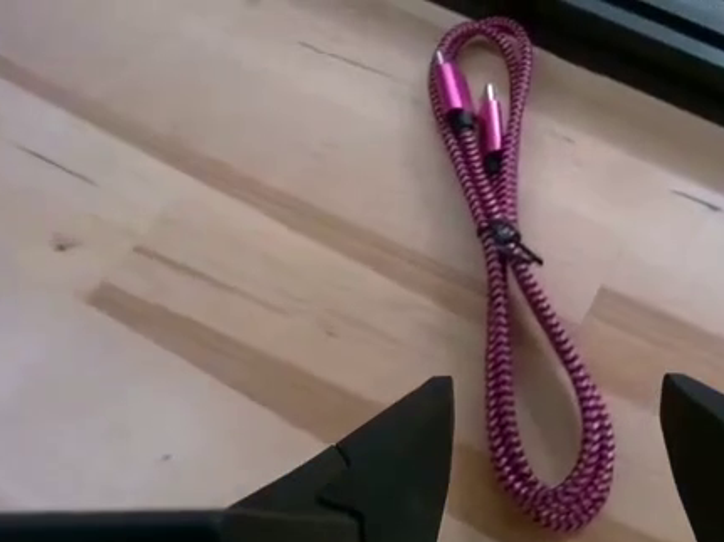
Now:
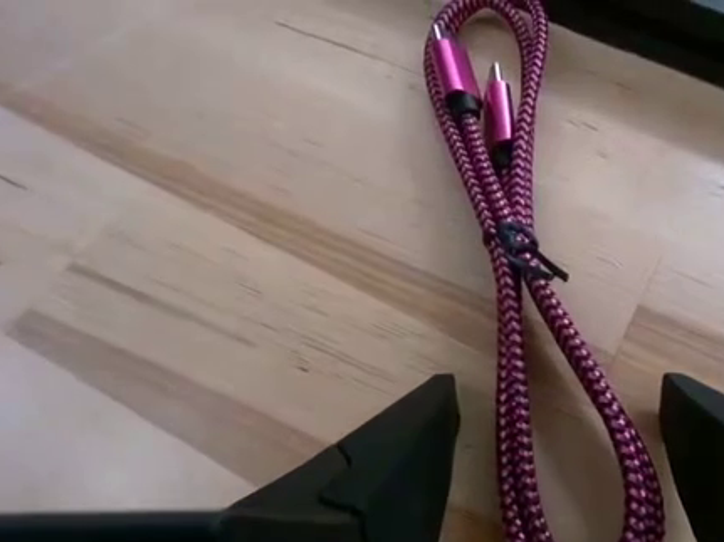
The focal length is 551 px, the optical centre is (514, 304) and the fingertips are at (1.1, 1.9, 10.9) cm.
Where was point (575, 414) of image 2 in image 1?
[546, 368]
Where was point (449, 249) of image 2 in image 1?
[445, 238]
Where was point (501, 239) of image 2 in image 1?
[491, 231]
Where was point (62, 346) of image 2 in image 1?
[133, 313]
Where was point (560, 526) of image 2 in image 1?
[540, 454]
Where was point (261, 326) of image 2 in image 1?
[293, 299]
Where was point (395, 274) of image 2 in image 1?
[401, 258]
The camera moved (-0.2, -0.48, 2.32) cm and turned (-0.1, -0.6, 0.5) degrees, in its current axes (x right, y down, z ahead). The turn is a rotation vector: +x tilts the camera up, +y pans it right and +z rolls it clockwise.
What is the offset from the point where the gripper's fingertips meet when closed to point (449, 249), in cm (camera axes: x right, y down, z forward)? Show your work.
Match in image 1: (445, 238)
Lens distortion: small
Without the rotation = (445, 238) rotated by (0.1, 0.6, -0.5) degrees = (450, 238)
Shift in y = 238 - 249 = -11 px
Pixels from centre = 238 - 304 = -66 px
Depth = (focal length * move down - pixels from centre * move ahead) / shift = (551 * (-0.48) - (-66) * 2.32) / (-11) = (-264.48 - (-153.12)) / (-11) = -111.36 / (-11) = 10.1 cm
Right of the camera = (x - centre x) * depth / focal length = (449 - 514) * 10.1 / 551 = -1.2 cm
Down from the camera = (y - centre y) * depth / focal length = (249 - 304) * 10.1 / 551 = -1.0 cm
From the fingertips = (right, down, depth) - fingertips = (-1.2, -1.0, 10.1) - (1.1, 1.9, 10.9) = (-2.3, -2.9, -0.8) cm
Would closing now pinch that exact spot? no
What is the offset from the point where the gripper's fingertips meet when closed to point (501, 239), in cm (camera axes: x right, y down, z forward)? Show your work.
Match in image 1: (491, 231)
Lens distortion: small, but the parallax is too slight for a reliable depth
Estimated depth ≈ 9.9 cm
Right of the camera = (x - centre x) * depth / focal length = (501 - 514) * 9.9 / 551 = -0.2 cm
Down from the camera = (y - centre y) * depth / focal length = (239 - 304) * 9.9 / 551 = -1.2 cm
From the fingertips = (right, down, depth) - fingertips = (-0.2, -1.2, 9.9) - (1.1, 1.9, 10.9) = (-1.3, -3.1, -1.0) cm
Would closing now pinch that exact spot? no
